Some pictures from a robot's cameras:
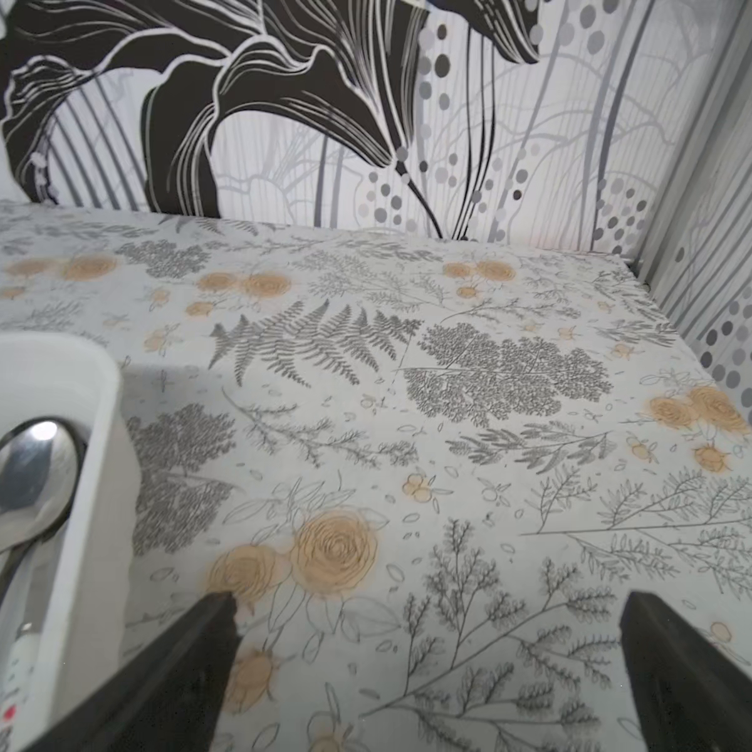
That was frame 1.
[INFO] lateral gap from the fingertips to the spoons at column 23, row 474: left: 7.2 inches
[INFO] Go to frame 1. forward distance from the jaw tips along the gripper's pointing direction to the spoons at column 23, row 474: 3.4 inches
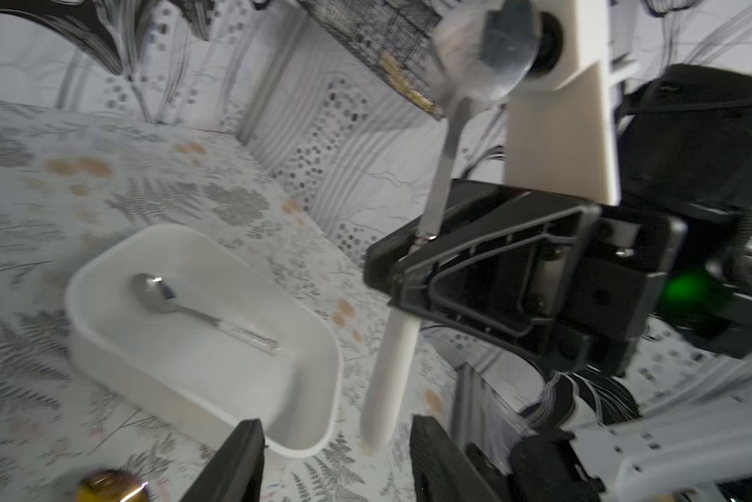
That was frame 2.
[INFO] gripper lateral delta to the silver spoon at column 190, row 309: left: 6.2 inches
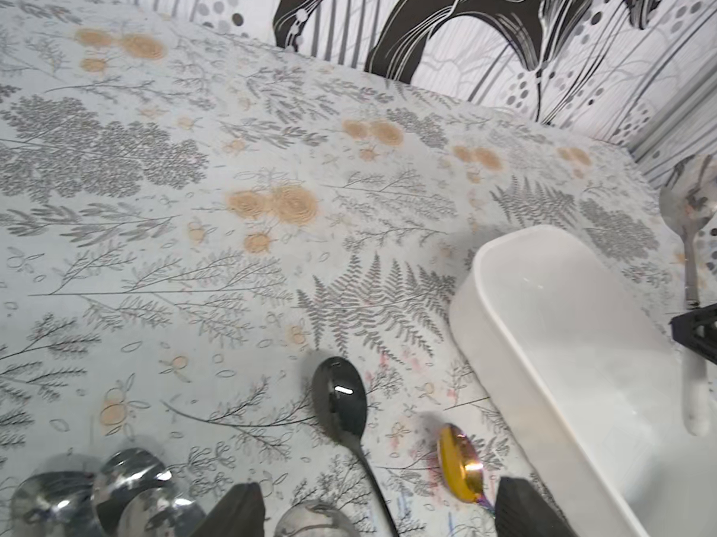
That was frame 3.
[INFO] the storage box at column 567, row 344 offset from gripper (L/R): right: 7.4 inches
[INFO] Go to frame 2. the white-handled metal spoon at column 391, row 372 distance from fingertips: 1.5 inches
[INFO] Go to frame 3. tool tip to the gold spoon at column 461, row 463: 7.6 inches
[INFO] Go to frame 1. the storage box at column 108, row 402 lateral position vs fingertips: left: 5.0 inches
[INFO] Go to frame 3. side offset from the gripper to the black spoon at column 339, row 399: left: 0.9 inches
